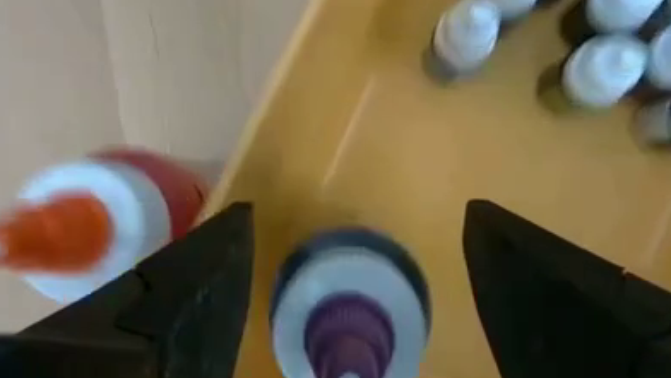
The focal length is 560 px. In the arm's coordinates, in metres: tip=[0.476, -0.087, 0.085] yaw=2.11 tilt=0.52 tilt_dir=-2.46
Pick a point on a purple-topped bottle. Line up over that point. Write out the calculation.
Purple-topped bottle: at (346, 320)
Where the gripper would land: (365, 226)
Gap right in the image ≈ -0.004 m
Gap up in the image ≈ -0.016 m
Image right, in the arm's axes = (cos(yaw), sin(yaw)) = (cos(2.11), sin(2.11)) = (-0.513, 0.858)
Image up, in the arm's axes = (-sin(yaw), cos(yaw)) = (-0.858, -0.513)
Move = gap right * image right + gap up * image up = -0.004 * (-0.513, 0.858) + (-0.016) * (-0.858, -0.513) = (0.016, 0.005) m
Goal = tip + move = (0.476, -0.087) + (0.016, 0.005) = (0.492, -0.082) m
Length of the move = sqrt(0.016^2 + 0.005^2) = 0.017 m
Lined up already (within 0.02 m)? 0.017 < 0.02, so yes
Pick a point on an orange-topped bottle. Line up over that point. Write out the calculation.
Orange-topped bottle: at (71, 226)
Where the gripper would land: (365, 226)
Gap right in the image ≈ -0.053 m
Gap up in the image ≈ -0.001 m
Image right, in the arm's axes = (cos(yaw), sin(yaw)) = (cos(2.11), sin(2.11)) = (-0.513, 0.858)
Image up, in the arm's axes = (-sin(yaw), cos(yaw)) = (-0.858, -0.513)
Move = gap right * image right + gap up * image up = -0.053 * (-0.513, 0.858) + (-0.001) * (-0.858, -0.513) = (0.028, -0.045) m
Goal = tip + move = (0.476, -0.087) + (0.028, -0.045) = (0.504, -0.132) m
Length of the move = sqrt(0.028^2 + (-0.045)^2) = 0.053 m
Lined up already (within 0.02 m)? 0.053 >= 0.02, so no
